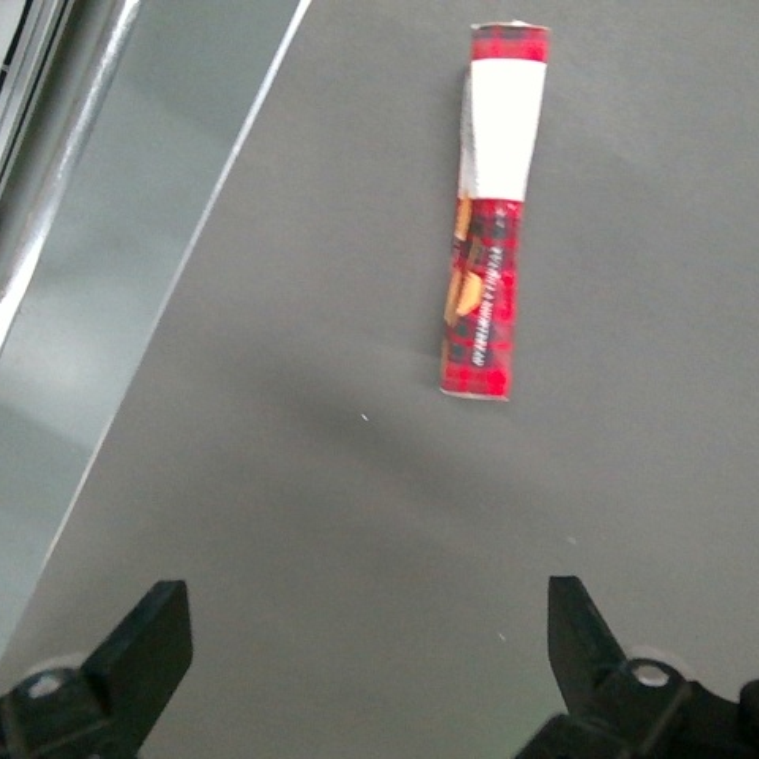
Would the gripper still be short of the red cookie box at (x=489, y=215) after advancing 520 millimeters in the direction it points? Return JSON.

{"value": false}

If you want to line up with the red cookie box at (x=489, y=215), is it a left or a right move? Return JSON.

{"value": "right"}

